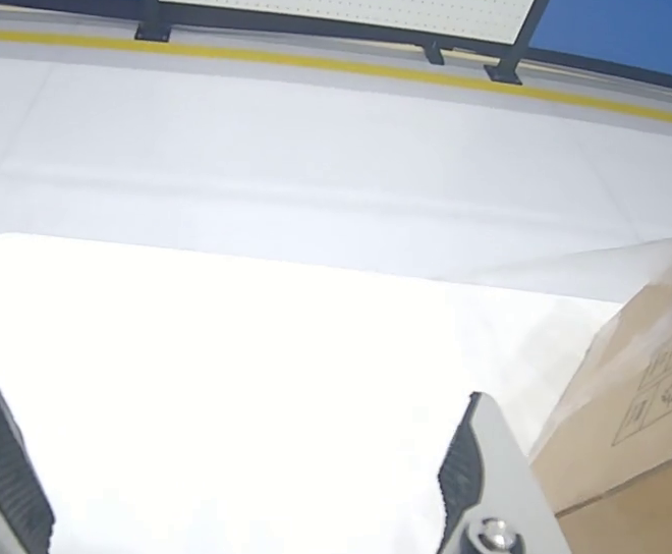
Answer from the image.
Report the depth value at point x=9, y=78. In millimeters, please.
1637 millimeters.
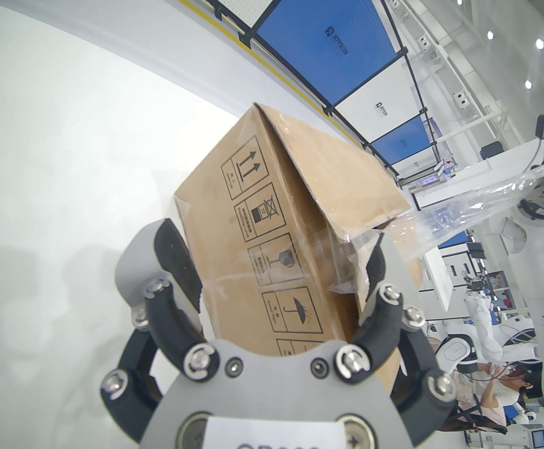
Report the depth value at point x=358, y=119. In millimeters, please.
3118 millimeters.
